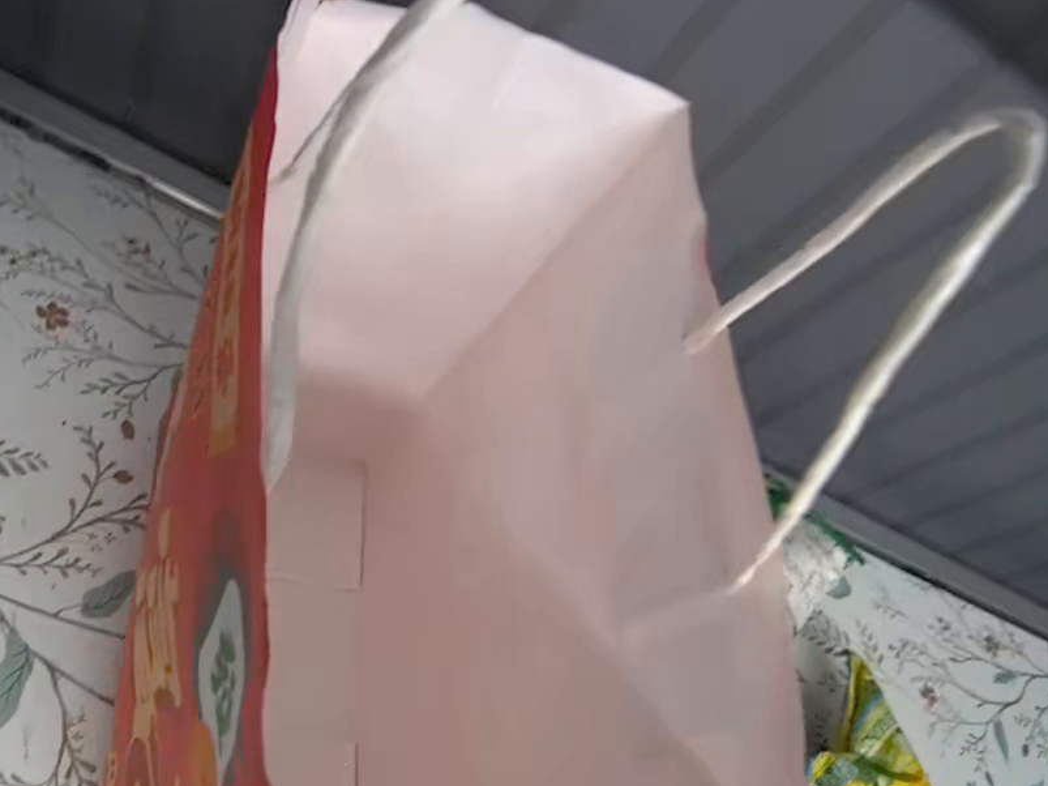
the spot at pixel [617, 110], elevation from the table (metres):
0.255
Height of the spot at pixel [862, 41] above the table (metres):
0.239
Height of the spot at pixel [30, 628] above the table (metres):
0.000
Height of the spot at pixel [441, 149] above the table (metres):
0.215
